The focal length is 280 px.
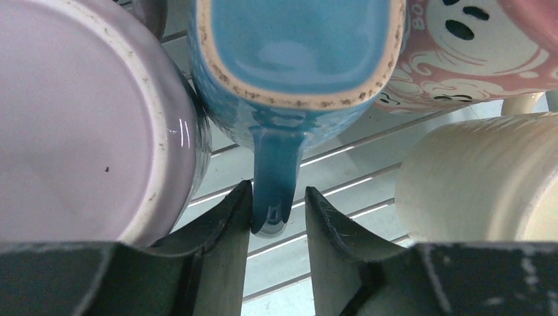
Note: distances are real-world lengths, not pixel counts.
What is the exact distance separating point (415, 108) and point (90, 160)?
146mm

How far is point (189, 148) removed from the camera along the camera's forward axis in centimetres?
8.6

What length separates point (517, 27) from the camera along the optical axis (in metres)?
0.069

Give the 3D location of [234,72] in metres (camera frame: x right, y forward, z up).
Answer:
(-0.011, 0.066, 0.020)

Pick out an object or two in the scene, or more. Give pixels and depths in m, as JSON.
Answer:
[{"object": "blue mug", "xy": [295, 39], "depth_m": 0.066}]

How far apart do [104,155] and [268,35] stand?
5.9 cm

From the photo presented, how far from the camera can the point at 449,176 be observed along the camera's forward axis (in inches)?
5.09

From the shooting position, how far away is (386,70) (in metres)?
0.069

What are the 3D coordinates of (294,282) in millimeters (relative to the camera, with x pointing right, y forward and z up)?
(11, 231, -100)

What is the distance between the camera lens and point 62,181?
83 mm

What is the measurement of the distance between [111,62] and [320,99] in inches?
2.35

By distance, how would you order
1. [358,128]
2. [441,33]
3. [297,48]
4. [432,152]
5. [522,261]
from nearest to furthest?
[522,261], [297,48], [441,33], [432,152], [358,128]

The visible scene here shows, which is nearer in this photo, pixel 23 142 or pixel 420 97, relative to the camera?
pixel 23 142

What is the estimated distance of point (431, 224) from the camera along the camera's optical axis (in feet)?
0.450

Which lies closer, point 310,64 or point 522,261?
point 522,261

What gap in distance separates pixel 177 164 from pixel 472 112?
23.5 centimetres

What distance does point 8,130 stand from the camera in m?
0.080

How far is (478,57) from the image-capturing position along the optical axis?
8.4 cm
